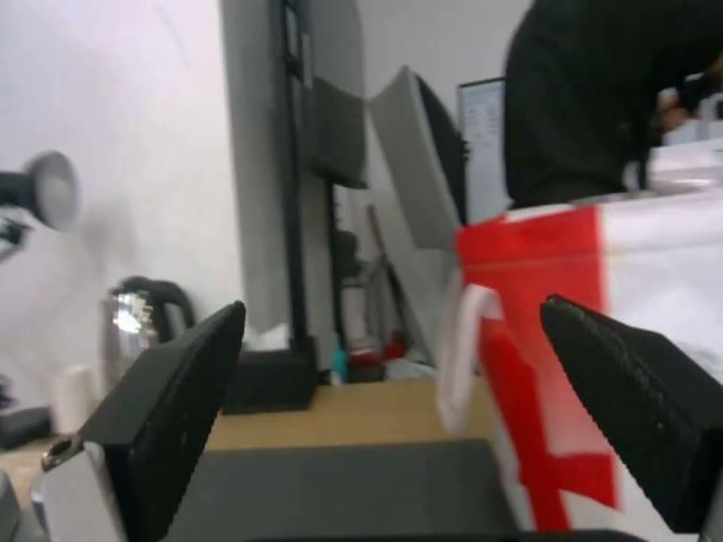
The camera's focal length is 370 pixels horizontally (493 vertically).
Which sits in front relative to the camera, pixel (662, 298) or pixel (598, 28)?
pixel (662, 298)

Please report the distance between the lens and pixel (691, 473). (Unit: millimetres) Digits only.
71

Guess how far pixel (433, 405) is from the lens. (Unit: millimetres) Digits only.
744

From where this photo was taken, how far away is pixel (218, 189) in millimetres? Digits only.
858

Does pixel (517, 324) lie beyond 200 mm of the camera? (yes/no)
yes

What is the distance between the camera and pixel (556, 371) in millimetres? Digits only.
269

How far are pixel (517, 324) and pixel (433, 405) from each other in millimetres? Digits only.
482

